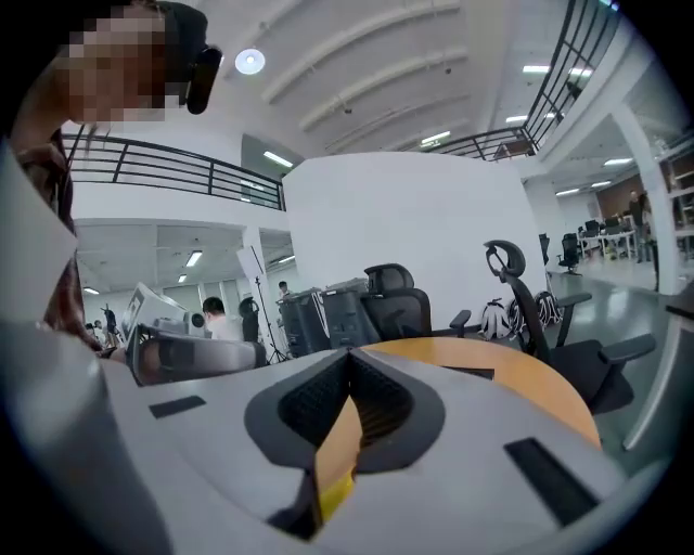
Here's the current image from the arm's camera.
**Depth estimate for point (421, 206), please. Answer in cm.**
205.7 centimetres

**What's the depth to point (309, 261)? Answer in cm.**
304.8 centimetres

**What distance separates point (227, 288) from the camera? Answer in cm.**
496.1 centimetres

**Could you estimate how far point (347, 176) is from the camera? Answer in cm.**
258.7 centimetres

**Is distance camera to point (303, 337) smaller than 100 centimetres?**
no

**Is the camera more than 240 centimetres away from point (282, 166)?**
yes

